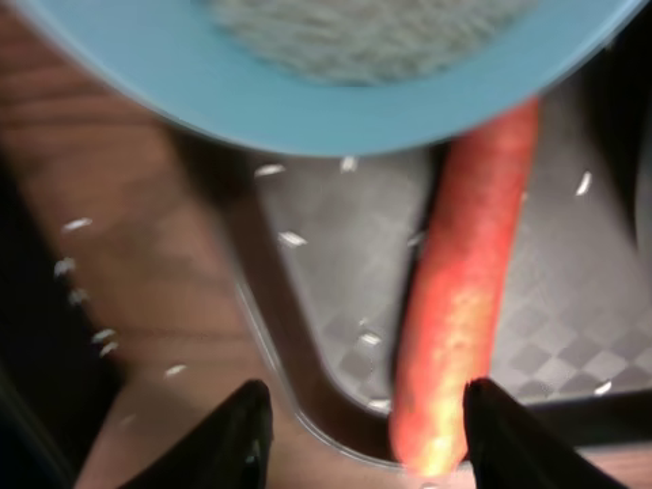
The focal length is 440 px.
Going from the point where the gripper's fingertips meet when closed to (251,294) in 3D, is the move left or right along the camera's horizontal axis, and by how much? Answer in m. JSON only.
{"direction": "left", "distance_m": 0.032}

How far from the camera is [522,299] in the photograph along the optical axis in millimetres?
140

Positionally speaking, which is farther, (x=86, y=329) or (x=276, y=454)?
(x=276, y=454)

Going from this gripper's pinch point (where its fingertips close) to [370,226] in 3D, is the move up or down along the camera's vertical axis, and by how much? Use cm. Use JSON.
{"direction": "up", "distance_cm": 4.0}

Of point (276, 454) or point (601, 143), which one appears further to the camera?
point (276, 454)

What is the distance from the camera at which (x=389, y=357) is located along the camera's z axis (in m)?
0.158

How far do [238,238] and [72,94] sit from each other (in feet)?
0.198

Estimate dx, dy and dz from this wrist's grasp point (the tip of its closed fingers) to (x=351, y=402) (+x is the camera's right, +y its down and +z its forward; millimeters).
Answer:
(2, 27, 76)

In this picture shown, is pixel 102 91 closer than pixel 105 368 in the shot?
Yes

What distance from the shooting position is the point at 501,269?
120 mm

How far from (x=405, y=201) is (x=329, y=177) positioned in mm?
24

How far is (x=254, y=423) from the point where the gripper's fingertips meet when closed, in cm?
2.4

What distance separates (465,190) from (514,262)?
3.7 cm

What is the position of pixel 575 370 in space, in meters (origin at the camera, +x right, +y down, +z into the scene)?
(0.090, 0.045, 0.150)

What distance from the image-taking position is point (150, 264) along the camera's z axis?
0.154 metres

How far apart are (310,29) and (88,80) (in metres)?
0.065

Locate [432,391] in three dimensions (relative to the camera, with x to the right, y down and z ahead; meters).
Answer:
(0.032, 0.045, 0.131)

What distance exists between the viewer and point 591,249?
12.8cm

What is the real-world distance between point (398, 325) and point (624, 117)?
3.61 inches

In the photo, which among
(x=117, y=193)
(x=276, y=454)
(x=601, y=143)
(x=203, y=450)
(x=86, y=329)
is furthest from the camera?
(x=276, y=454)

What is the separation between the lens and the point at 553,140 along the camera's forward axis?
116 mm

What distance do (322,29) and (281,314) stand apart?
92 millimetres

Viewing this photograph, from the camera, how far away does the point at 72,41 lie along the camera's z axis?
79mm

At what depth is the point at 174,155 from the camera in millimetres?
133

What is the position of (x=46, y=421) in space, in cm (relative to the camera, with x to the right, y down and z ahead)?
(-8.4, 5.4, 14.0)

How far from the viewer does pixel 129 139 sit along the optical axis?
0.133 m

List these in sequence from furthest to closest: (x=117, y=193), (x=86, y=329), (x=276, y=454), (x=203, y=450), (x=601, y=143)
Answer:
1. (x=276, y=454)
2. (x=86, y=329)
3. (x=117, y=193)
4. (x=601, y=143)
5. (x=203, y=450)
